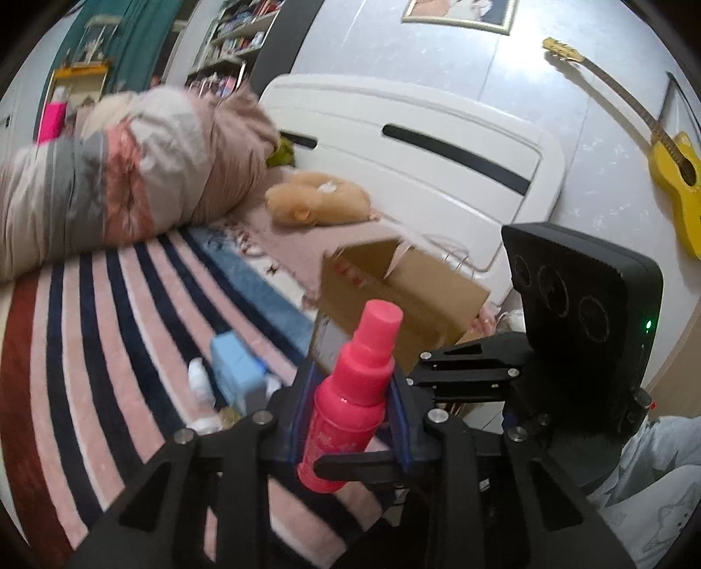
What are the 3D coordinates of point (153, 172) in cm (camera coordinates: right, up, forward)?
(-38.9, 24.5, 38.5)

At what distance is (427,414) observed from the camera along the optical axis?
0.081 meters

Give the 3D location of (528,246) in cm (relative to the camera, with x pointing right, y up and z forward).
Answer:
(8.0, 2.2, 10.0)

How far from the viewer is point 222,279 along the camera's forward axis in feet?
1.541

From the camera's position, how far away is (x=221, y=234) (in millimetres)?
620

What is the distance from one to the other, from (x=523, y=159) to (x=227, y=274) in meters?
0.833

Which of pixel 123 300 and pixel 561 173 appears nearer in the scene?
pixel 123 300

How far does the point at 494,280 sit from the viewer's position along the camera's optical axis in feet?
2.305

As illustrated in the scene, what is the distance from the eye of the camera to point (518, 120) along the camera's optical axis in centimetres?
56.0

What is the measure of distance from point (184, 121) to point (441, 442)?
0.634 m

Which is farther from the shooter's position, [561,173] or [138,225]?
[561,173]

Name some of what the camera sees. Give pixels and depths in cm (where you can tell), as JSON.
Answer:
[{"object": "white headboard", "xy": [416, 145], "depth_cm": 76.2}, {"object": "rolled duvet", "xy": [132, 175]}, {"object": "yellow guitar", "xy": [675, 175]}, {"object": "brown cardboard box", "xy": [403, 293]}, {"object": "plush toy", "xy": [316, 197], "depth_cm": 59.3}, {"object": "pink spray bottle", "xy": [351, 403], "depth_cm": 10.0}]

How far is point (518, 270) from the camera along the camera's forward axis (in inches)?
4.54

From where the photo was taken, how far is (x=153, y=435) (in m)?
0.193

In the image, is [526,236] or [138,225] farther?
[138,225]

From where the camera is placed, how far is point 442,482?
53 mm

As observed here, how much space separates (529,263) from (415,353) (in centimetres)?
15.4

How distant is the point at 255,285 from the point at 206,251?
16.6 centimetres
